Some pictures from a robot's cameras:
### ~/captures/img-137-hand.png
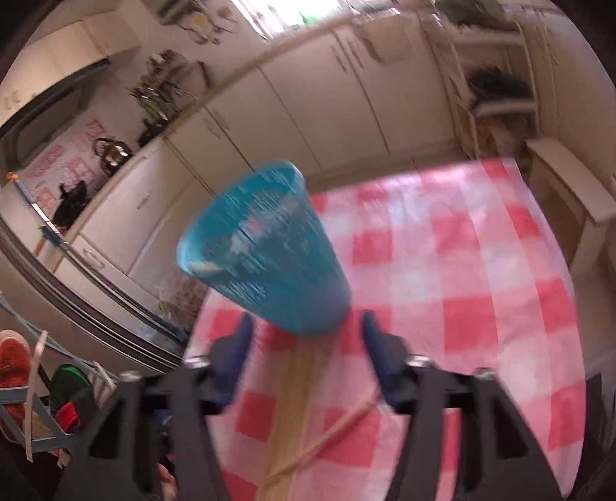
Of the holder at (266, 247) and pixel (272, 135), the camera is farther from pixel (272, 135).
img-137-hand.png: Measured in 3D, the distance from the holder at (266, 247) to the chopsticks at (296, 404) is 17.0 cm.
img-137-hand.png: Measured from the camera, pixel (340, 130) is 98.4 cm away.
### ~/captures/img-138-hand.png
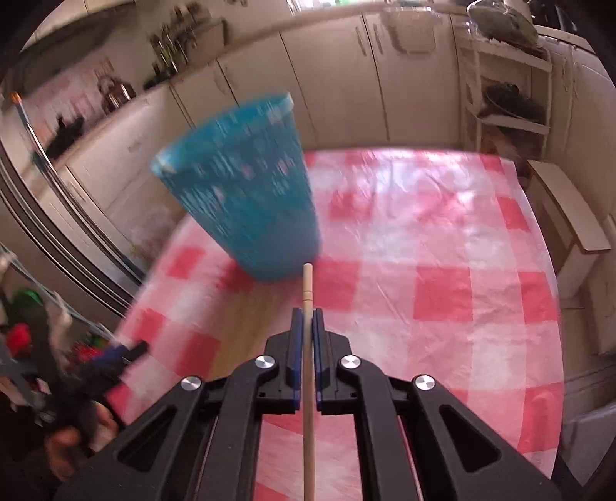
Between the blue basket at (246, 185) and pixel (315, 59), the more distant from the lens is pixel (315, 59).
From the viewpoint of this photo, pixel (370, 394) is 6.1 cm away.
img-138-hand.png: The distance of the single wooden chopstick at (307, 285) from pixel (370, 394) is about 8.0 cm.
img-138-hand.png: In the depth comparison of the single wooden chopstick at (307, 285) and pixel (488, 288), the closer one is the single wooden chopstick at (307, 285).
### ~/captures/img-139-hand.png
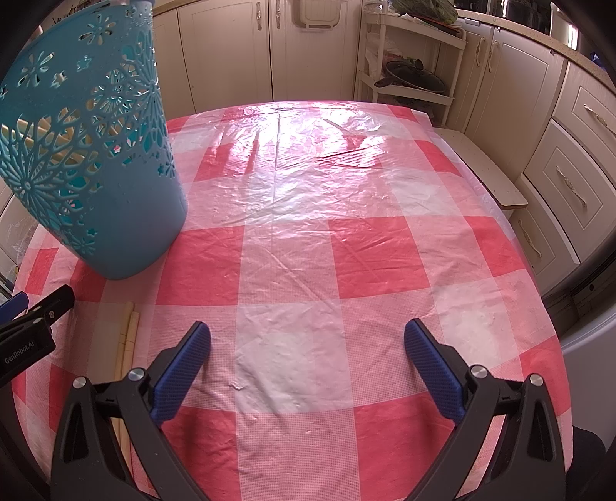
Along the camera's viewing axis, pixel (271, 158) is 19.4 cm out.
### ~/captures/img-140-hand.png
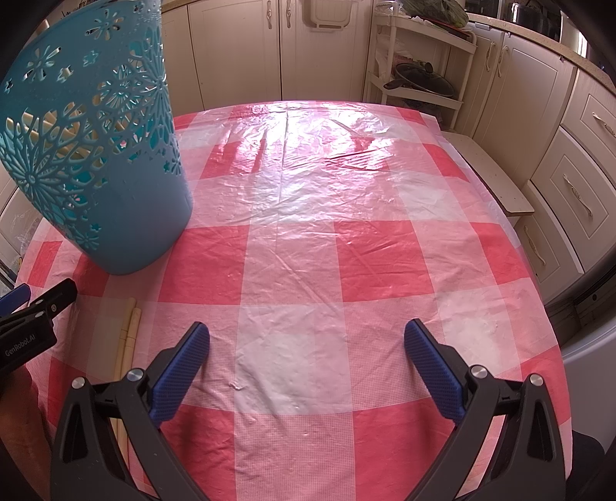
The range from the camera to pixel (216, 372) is 10.1 cm.
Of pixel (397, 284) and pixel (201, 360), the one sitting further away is pixel (397, 284).
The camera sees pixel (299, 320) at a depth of 11.7 cm.
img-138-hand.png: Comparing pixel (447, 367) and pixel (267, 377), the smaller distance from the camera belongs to pixel (267, 377).
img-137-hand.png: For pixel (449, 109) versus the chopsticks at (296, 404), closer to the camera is the chopsticks at (296, 404).
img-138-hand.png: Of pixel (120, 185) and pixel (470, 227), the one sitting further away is pixel (120, 185).
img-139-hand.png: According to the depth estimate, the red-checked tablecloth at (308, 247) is 14.2 cm from the camera.
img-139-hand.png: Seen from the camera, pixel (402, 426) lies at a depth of 8.4 cm.
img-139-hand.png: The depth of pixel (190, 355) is 8.6 cm.
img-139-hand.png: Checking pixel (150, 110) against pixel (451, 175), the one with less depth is pixel (150, 110).
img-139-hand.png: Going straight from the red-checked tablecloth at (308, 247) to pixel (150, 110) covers 12.2 cm.
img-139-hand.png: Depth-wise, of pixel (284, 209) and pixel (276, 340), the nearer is pixel (276, 340).
